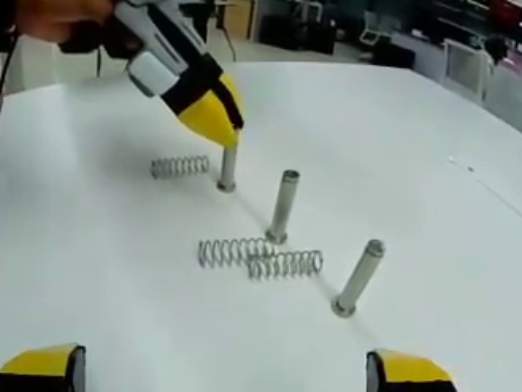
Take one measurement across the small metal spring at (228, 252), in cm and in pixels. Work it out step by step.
Real size ≈ 5.6 cm
Endpoints: (198, 254), (274, 250)
Apparent size = √((274 − 198)² + (254 − 250)²) = 76 px
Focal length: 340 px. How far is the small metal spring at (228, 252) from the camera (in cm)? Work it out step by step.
Depth = focal length × real size / apparent size = 340 × 5.6 / 76 = 25.1 cm
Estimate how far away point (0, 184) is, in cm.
28.1
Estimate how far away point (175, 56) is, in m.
0.22
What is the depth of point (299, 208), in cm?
28.7
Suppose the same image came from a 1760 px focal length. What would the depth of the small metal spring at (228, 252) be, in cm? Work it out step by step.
Depth = focal length × real size / apparent size = 1760 × 5.6 / 76 = 129.7 cm
